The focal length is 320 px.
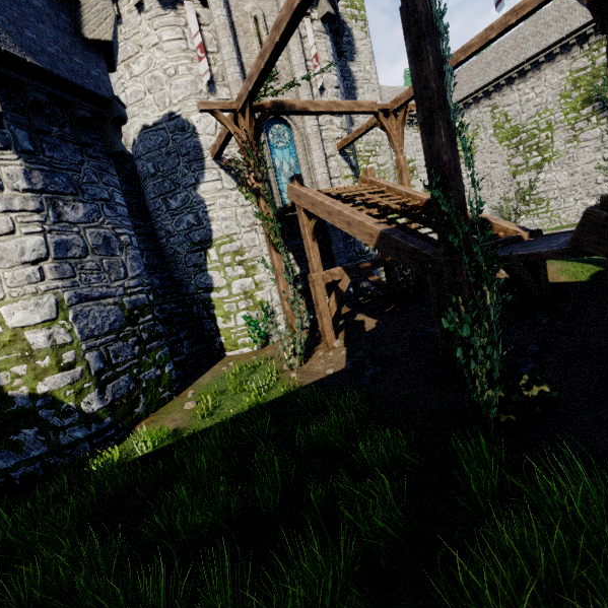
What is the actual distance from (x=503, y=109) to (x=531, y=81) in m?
2.53

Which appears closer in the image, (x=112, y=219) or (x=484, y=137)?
(x=112, y=219)

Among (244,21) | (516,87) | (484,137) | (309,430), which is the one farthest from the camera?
(484,137)

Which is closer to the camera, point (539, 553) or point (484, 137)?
point (539, 553)

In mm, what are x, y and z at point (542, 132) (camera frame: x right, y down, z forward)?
(19436, -13964, 26486)

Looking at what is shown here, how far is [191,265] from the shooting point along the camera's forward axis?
43.0 feet

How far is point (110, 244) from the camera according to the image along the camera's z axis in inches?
334

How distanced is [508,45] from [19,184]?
35.3 m

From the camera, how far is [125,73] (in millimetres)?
12308

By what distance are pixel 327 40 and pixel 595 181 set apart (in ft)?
76.2

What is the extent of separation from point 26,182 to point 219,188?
6.46 m

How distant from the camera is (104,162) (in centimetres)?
875

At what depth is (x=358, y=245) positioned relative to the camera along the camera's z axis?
1547cm

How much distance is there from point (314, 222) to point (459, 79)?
102 feet

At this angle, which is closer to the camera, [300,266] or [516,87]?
[300,266]

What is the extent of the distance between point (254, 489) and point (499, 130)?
35.6 metres

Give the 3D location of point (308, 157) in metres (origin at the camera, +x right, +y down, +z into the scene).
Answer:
(0.18, -6.33, 14.09)

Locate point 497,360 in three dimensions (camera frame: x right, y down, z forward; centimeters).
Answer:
(257, 76, 432)

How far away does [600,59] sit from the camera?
22.5 metres

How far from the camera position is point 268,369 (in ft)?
31.5

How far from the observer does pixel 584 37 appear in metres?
22.9

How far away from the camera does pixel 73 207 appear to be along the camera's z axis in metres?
7.70

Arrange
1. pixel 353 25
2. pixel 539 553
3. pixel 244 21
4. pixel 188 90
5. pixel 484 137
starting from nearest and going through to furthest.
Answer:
pixel 539 553 → pixel 188 90 → pixel 244 21 → pixel 353 25 → pixel 484 137
